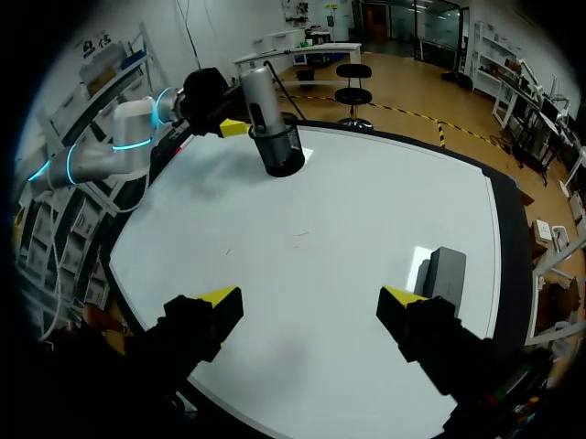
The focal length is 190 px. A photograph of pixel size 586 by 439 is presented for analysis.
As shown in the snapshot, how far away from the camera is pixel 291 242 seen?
0.29m

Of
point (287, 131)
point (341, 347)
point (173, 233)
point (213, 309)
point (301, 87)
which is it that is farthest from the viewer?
point (301, 87)

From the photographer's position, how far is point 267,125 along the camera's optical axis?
290 mm

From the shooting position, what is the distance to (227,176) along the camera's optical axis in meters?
0.40

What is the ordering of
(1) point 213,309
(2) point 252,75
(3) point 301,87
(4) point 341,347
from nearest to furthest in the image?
(1) point 213,309
(4) point 341,347
(2) point 252,75
(3) point 301,87

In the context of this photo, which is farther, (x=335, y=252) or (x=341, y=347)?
(x=335, y=252)

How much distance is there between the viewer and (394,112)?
175.4cm

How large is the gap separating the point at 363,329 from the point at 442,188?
279 millimetres

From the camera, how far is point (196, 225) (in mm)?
340

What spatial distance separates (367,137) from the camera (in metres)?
0.39

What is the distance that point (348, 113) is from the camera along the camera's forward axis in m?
1.83

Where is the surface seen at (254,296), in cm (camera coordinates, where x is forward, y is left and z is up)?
(25.2, 7.5, -11.0)

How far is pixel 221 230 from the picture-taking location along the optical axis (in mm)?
322

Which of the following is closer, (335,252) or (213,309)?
(213,309)

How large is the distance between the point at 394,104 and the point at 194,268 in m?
2.48

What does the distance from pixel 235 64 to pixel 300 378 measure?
2966 mm

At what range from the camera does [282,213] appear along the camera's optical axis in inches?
12.55

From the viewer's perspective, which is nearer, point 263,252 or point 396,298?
point 396,298

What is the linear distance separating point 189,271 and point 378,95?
8.836 feet

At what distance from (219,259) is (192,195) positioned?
0.20m

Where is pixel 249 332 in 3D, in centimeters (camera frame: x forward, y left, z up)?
(22.5, 7.9, -15.6)

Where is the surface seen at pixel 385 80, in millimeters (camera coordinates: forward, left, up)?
(2339, -1278, 2276)

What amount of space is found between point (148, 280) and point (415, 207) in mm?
533
